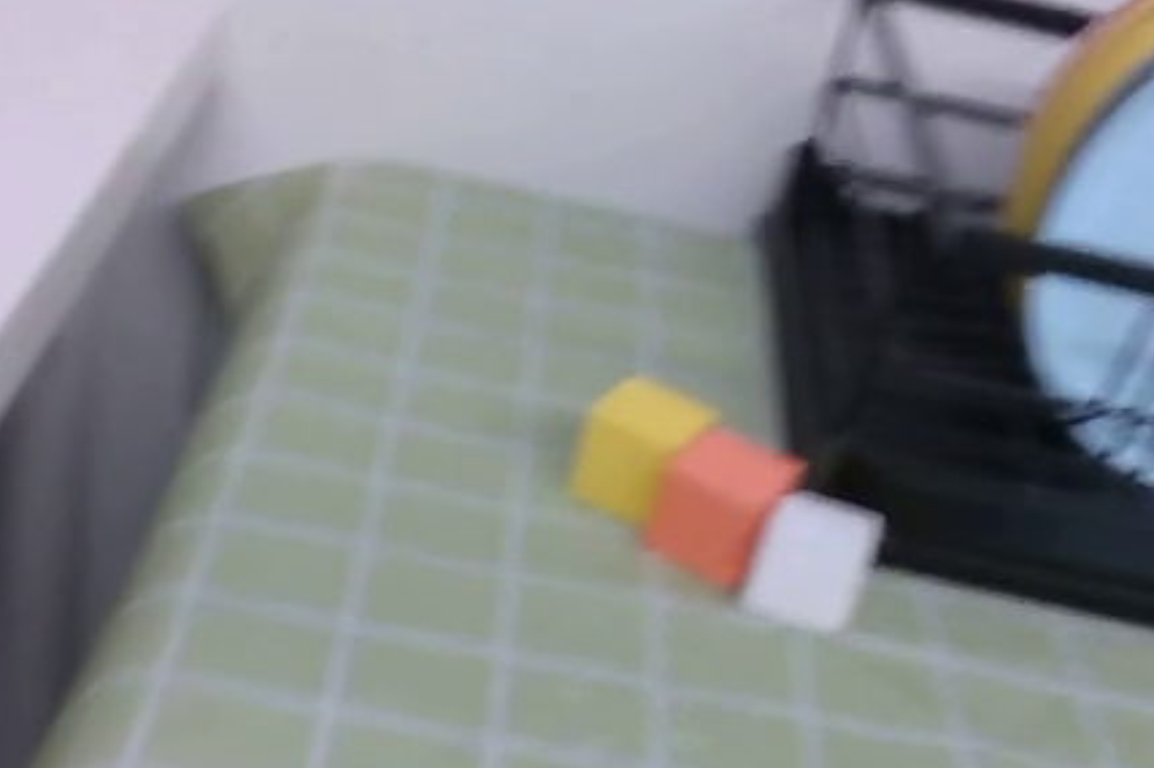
**Question:** The rack at (917, 409) would fall on which page of a book spread, left or right, if the image is printed as-is?
**Answer:** Right

**Question:** To centre the rack at (917, 409) in a zoomed-in view, which direction should the image itself be dragged, right or left?
**Answer:** Left

